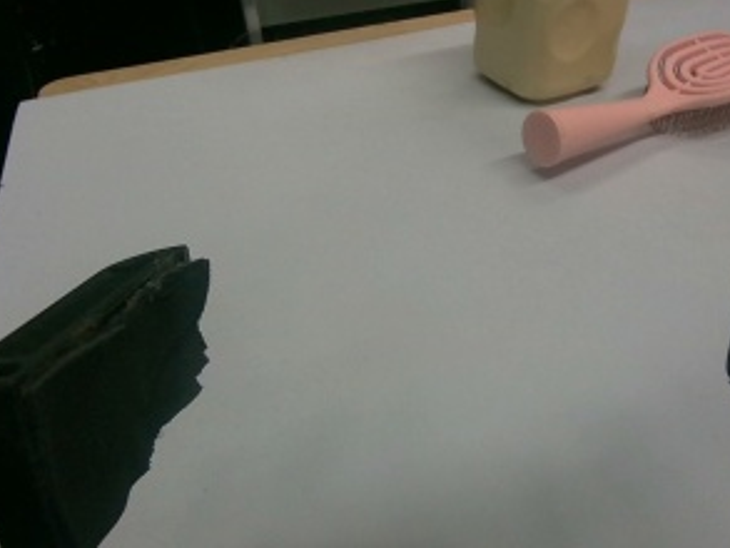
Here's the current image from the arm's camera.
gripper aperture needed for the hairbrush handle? 2.4cm
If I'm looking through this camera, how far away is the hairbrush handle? 28.3cm
